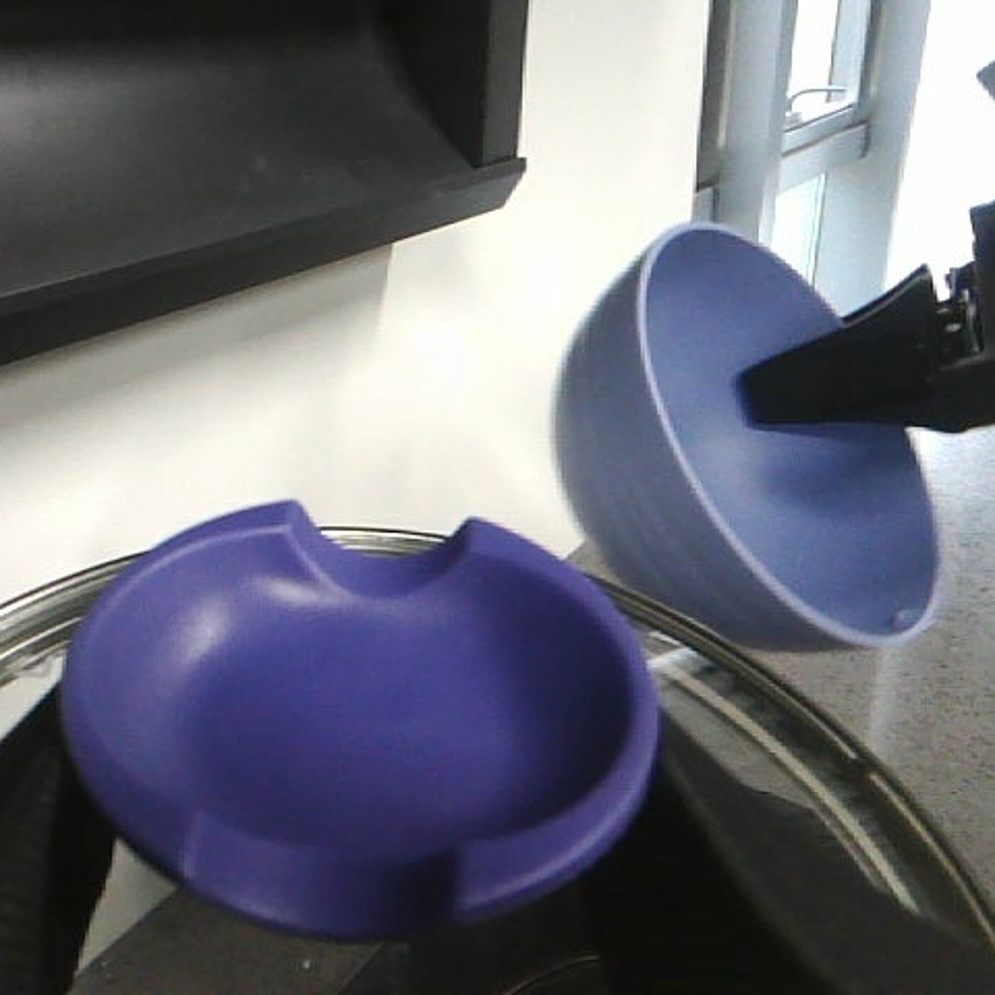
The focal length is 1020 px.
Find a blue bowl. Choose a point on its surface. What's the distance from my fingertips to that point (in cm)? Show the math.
Where the fingertips would meet: pixel (352, 747), depth ≈ 11.6 cm
Blue bowl: pixel (357, 745), depth ≈ 11.0 cm
Ahead = object depth − fingertip depth = 11.0 − 11.6 = -0.6 cm
Right of the fingertips ≈ 0.1 cm
Down from the fingertips ≈ -0.2 cm
Straight-line distance = √(ahead² + right² + down²) = √((-0.6)² + 0.1² + (-0.2)²) = 0.6 cm
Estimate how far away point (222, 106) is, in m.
0.38
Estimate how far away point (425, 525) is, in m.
0.61
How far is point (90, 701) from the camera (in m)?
0.10
